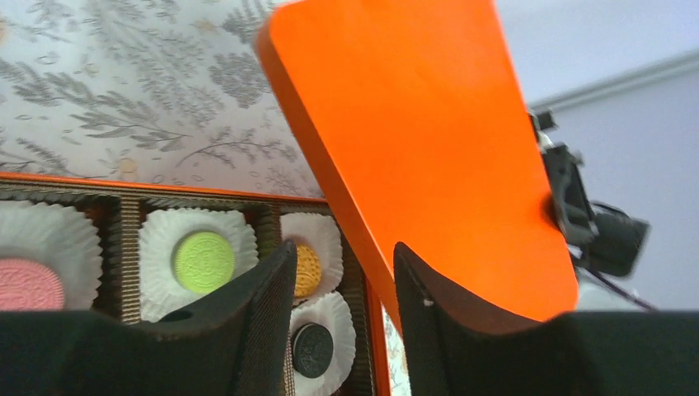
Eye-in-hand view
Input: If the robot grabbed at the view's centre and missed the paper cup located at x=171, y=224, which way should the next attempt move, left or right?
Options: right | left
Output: left
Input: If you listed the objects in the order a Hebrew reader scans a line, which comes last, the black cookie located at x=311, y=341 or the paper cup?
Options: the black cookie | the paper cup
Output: the paper cup
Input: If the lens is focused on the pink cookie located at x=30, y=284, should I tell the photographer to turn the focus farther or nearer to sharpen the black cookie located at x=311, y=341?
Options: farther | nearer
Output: farther
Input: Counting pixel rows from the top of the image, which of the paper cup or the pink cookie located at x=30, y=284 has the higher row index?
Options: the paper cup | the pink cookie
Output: the pink cookie
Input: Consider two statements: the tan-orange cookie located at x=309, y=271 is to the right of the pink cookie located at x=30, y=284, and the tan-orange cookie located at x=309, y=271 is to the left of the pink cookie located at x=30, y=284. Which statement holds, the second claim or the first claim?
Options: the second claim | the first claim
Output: the first claim
